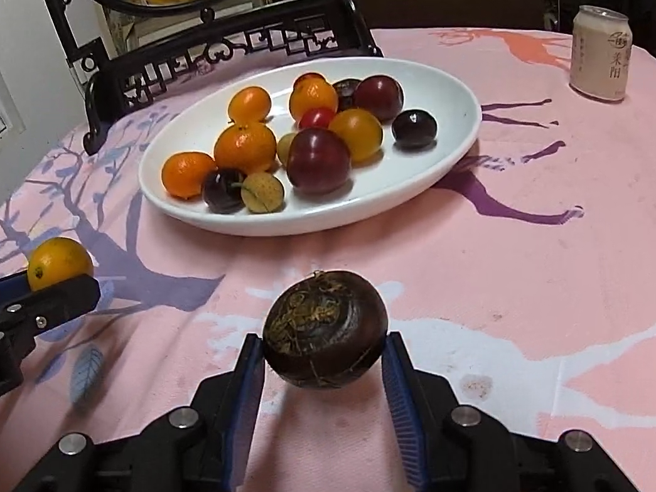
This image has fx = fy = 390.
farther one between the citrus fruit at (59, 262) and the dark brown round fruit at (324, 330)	citrus fruit
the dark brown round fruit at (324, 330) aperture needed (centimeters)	4.0
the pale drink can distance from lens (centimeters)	26.0
